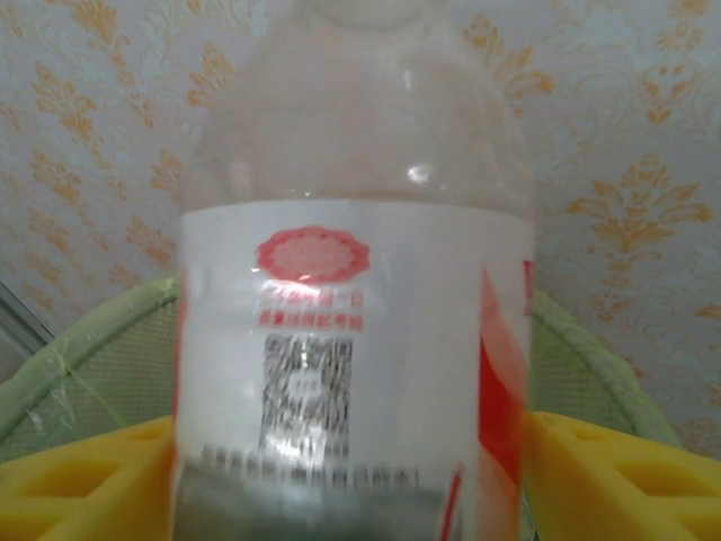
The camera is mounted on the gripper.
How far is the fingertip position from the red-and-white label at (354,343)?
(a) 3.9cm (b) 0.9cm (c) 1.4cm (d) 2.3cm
a

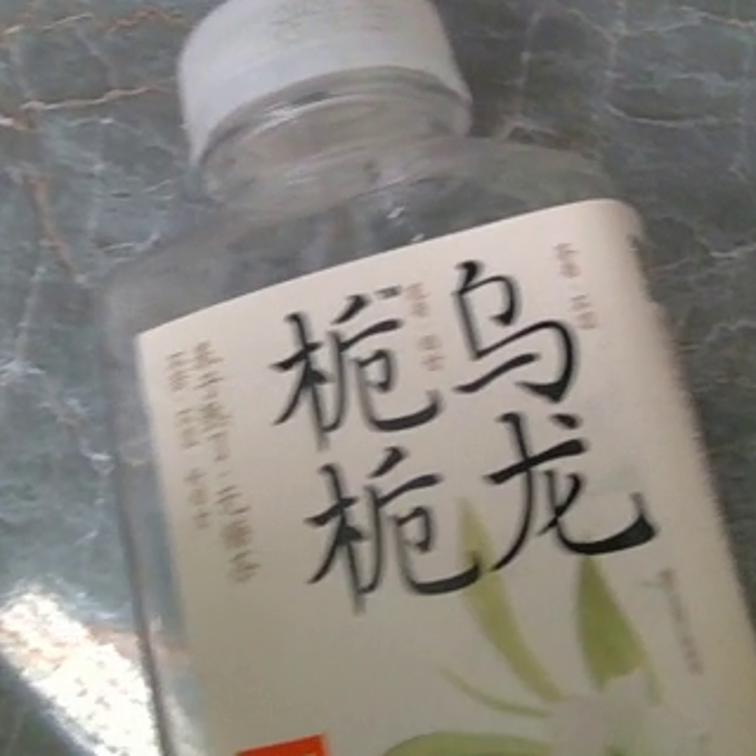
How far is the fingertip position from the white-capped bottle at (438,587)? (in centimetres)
0.4cm.

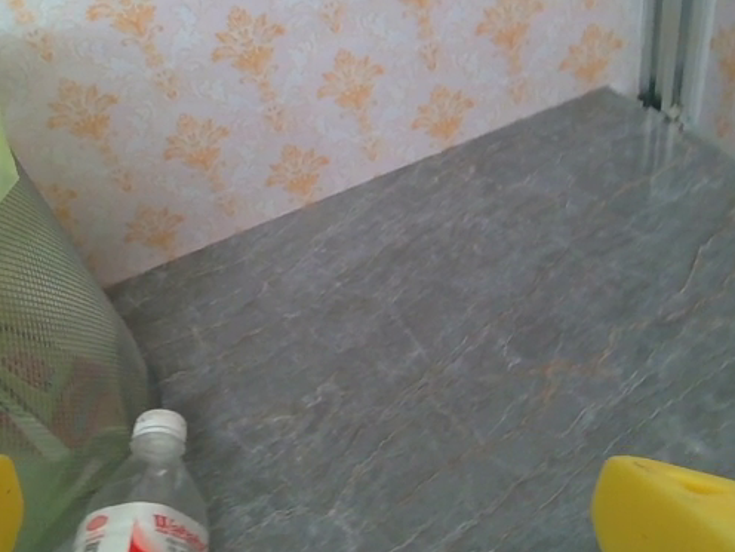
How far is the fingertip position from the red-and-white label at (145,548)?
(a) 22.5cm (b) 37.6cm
a

